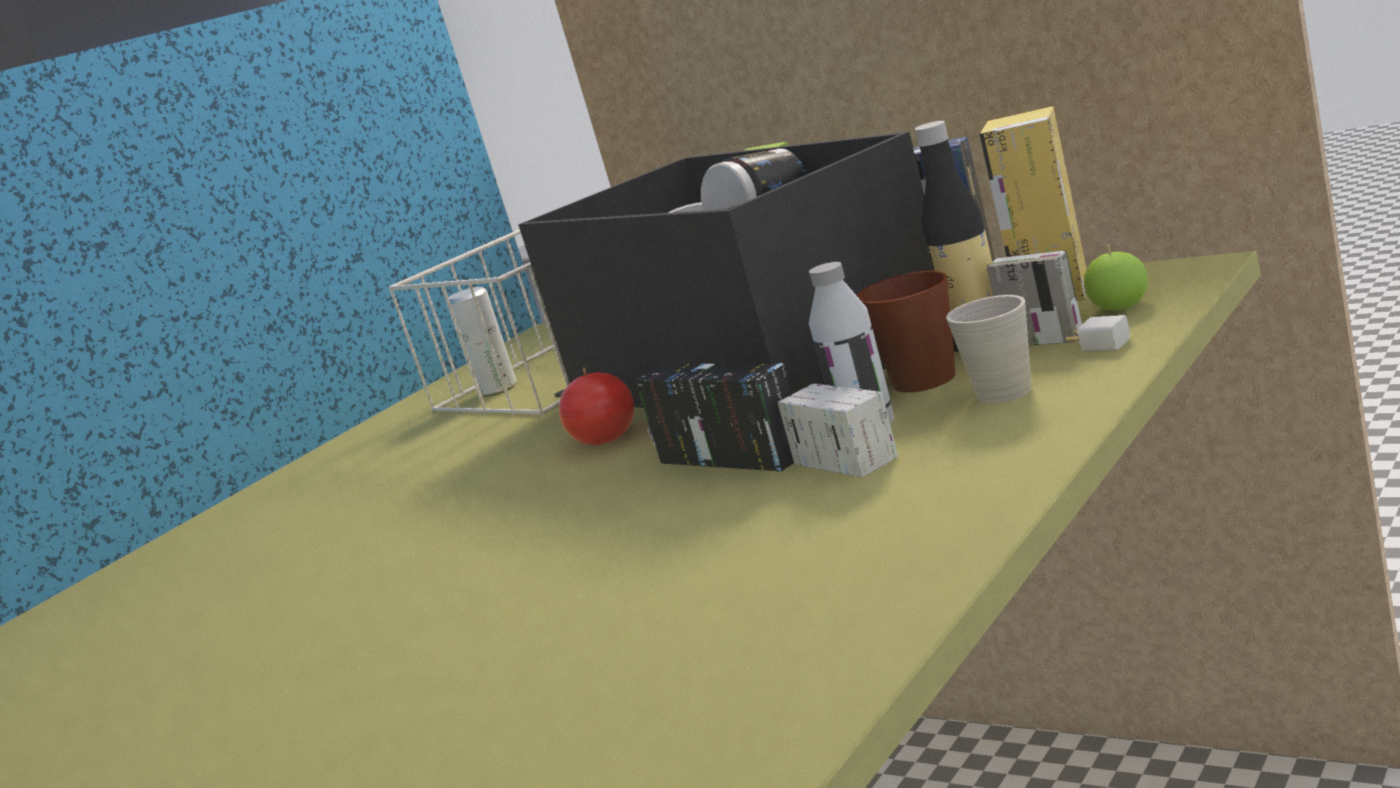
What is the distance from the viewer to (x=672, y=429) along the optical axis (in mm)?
1356

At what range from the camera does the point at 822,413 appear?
47.99 inches

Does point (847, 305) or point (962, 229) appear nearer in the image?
point (847, 305)

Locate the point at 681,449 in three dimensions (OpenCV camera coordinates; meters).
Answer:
(-0.018, 0.053, 1.359)

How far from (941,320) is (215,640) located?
28.85 inches

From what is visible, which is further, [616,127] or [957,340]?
[616,127]

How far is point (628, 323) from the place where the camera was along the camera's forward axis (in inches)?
60.48

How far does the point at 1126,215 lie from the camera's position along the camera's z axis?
1858 mm

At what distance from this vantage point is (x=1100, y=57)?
1.795 meters

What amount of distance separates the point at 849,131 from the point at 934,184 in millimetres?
650

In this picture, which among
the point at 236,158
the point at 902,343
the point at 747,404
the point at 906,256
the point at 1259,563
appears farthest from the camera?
the point at 1259,563

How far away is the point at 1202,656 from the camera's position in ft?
6.753

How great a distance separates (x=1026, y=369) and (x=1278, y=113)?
65.9 centimetres

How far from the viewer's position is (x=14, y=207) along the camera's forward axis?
1518mm

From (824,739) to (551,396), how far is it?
0.949 meters

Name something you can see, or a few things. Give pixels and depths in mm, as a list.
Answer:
- box [1040,293]: 1386 mm

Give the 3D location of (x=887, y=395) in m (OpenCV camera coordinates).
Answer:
(0.174, 0.001, 1.317)

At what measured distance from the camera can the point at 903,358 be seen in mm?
1365
